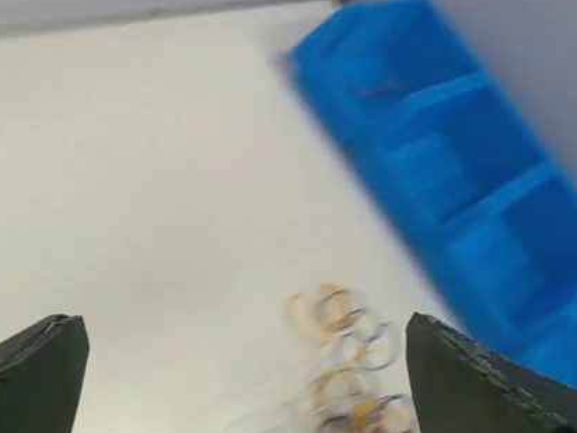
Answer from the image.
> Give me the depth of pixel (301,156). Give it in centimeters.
76.6 centimeters, roughly.
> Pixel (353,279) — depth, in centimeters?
70.6 centimeters from the camera.
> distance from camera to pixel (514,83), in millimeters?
Roughly 895 millimeters.
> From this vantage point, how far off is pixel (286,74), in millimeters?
Roughly 838 millimeters.
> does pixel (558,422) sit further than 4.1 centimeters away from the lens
yes
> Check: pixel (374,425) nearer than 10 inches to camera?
no
